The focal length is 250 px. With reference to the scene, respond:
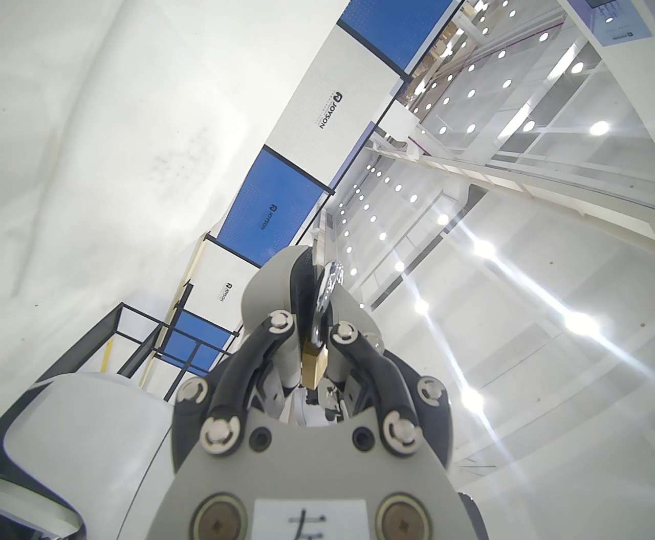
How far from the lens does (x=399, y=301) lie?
35.109 ft

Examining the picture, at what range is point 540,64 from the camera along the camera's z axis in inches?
332.06

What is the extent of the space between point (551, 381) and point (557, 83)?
10513 millimetres

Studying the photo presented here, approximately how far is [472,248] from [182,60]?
1086.5 cm

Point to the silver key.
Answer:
[324, 297]

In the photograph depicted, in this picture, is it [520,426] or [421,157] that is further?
[421,157]

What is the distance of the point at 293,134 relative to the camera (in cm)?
295.8

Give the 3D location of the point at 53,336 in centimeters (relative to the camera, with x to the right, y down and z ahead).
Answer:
(-25.8, 6.3, 21.9)

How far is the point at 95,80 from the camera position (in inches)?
4.59

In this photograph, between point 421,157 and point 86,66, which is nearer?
point 86,66

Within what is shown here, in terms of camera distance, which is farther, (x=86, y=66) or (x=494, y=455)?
(x=494, y=455)

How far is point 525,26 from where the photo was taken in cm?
935.2

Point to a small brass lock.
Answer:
(313,364)

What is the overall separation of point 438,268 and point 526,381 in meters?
4.792

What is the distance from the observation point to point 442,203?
10.784 metres

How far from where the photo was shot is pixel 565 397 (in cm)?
552.7

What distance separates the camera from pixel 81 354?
1.761 metres

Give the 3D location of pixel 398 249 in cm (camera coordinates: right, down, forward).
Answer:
(380.2, -104.5, 1163.7)

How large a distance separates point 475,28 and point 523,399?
1703.2 cm
